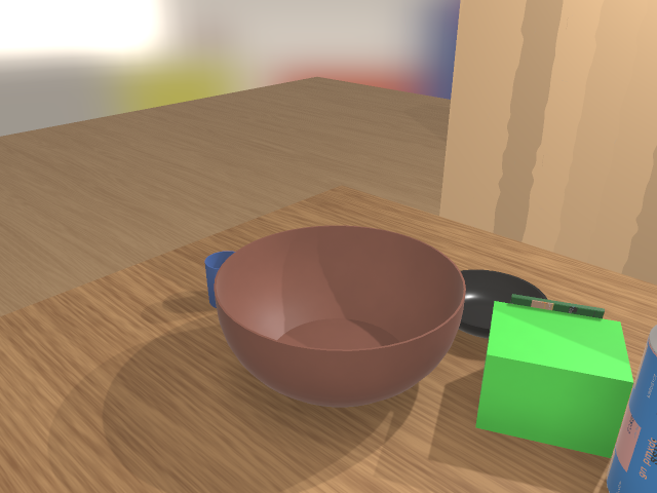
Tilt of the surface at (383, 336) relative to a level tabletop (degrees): 1
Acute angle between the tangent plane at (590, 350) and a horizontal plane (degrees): 0
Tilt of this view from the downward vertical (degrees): 64
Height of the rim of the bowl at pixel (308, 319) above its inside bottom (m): 0.080
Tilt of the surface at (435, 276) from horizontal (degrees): 82
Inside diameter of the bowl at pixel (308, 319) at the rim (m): 0.194
